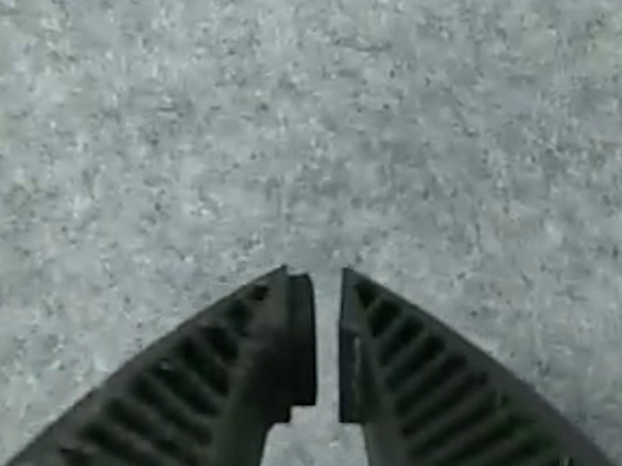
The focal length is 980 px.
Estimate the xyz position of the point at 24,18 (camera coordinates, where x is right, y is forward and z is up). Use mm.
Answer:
(-53, 184, 40)

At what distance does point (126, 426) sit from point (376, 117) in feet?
0.302

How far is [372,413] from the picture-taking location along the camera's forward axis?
4.40 inches

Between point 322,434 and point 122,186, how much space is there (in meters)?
0.057

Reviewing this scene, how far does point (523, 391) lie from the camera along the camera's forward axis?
0.348 feet

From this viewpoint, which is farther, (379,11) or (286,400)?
(379,11)

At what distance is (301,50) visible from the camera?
0.183m

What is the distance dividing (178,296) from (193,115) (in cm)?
3.3

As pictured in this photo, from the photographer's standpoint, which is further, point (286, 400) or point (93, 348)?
point (93, 348)

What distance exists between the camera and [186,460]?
0.331 feet

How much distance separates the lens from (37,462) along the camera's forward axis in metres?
0.098

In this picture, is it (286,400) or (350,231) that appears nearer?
(286,400)

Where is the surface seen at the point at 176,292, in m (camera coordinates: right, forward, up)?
(-0.024, 0.178, -0.011)

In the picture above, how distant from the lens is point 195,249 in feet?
0.588

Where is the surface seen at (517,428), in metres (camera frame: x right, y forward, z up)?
(0.021, 0.102, -0.020)

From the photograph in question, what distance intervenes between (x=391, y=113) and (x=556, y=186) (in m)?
0.033

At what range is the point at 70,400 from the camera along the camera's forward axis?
0.176 metres

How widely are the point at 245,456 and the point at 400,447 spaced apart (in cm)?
1.9

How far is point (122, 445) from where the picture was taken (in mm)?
101

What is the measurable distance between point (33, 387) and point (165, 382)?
73mm

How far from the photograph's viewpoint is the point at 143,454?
0.099m
